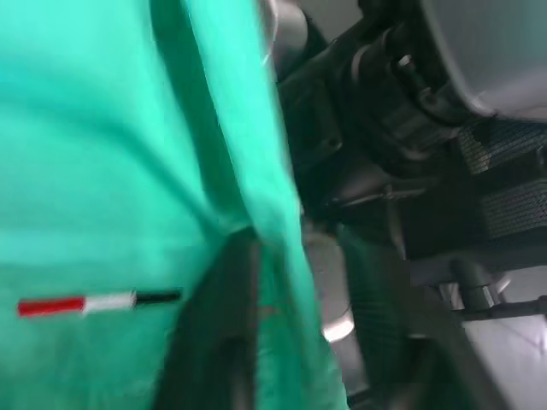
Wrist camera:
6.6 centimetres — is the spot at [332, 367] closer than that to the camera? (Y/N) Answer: N
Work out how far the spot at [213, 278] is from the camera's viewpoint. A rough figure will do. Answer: 8 centimetres
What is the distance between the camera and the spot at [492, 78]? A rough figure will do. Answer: 14 centimetres
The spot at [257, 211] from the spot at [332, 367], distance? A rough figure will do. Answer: 5 centimetres
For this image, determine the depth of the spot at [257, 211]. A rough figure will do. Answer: 9 centimetres
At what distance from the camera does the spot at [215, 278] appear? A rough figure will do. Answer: 8 centimetres
